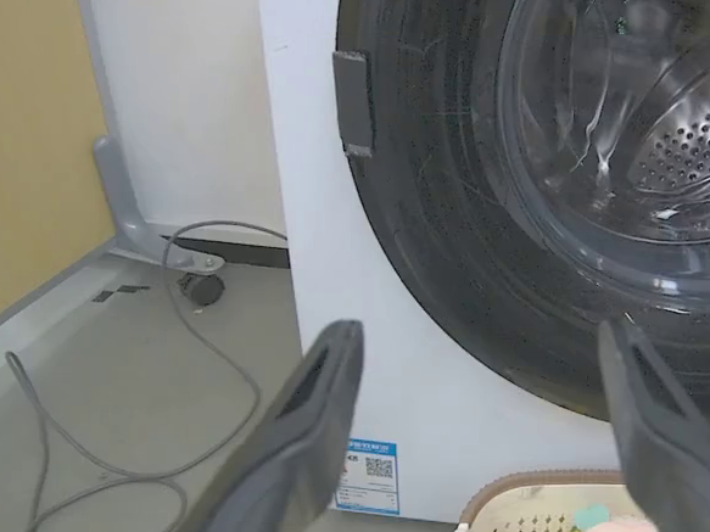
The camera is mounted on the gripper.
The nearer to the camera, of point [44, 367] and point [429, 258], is point [429, 258].
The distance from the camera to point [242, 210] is 1157 mm.
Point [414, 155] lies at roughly 393 mm from the camera.
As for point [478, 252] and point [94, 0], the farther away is point [94, 0].
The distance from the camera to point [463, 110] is 392 mm.
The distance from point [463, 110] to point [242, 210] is 810 mm.
